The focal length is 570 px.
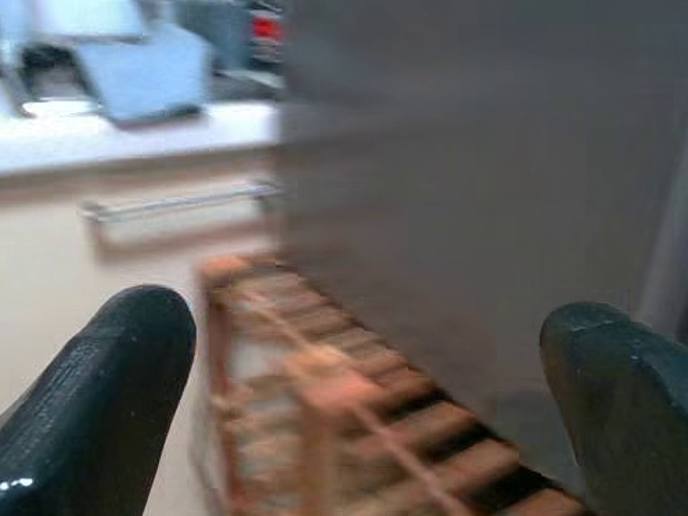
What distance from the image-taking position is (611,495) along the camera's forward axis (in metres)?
0.081

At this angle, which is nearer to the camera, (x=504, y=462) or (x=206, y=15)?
(x=504, y=462)

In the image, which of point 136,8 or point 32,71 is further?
point 136,8

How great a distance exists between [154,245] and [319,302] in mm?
187

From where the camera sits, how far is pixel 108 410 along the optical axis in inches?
2.57

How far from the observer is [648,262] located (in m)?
0.254

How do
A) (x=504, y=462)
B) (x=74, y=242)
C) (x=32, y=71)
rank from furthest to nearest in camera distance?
(x=32, y=71) > (x=74, y=242) > (x=504, y=462)

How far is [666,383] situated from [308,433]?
389 millimetres

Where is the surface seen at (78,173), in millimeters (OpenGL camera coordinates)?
(-251, 79, -518)

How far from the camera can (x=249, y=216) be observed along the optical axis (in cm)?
62.8

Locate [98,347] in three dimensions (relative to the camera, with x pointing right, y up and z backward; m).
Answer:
(-0.032, -0.012, -0.071)

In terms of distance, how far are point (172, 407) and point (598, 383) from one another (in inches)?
2.66

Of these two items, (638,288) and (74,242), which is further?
(74,242)

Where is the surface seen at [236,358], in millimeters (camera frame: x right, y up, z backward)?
(-132, -123, -671)

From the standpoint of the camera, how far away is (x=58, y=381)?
0.064 m

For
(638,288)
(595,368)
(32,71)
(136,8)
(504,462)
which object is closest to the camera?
(595,368)

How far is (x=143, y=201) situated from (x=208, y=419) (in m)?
0.310

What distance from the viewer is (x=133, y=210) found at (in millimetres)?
547

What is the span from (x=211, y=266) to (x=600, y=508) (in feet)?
1.842

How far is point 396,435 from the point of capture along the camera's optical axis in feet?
1.287

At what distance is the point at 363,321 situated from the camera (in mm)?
502

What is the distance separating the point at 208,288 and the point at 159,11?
0.437m

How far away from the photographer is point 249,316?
55.2 cm
